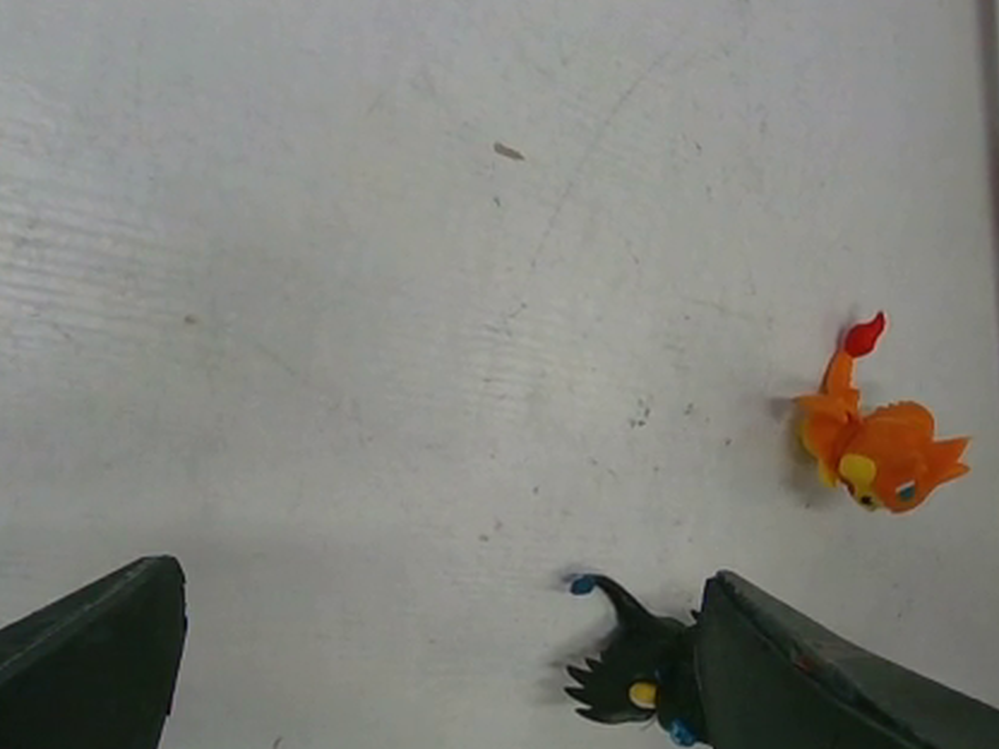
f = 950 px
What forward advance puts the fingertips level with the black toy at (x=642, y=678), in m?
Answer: 0.081 m
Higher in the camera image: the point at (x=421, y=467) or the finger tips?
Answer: the point at (x=421, y=467)
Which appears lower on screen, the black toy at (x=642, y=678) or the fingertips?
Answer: the black toy at (x=642, y=678)
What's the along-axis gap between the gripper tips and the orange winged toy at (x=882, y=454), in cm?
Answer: 16.7 cm
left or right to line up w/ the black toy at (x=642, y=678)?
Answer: right
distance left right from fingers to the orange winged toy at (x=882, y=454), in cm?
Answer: right 16.8 cm
